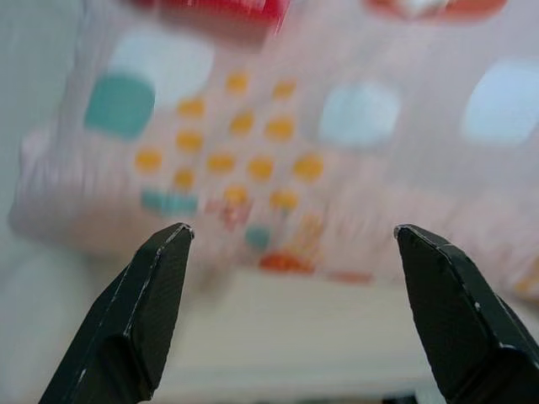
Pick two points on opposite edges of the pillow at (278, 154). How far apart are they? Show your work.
Actual span ≈ 15.9 cm
Opposite edges: (273, 271), (285, 20)
Span in pixels = sqrt((285 - 273)^2 + (271 - 20)^2) = 251 px
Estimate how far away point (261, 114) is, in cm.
19.8
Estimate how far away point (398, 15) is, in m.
0.188
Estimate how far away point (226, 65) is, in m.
0.201
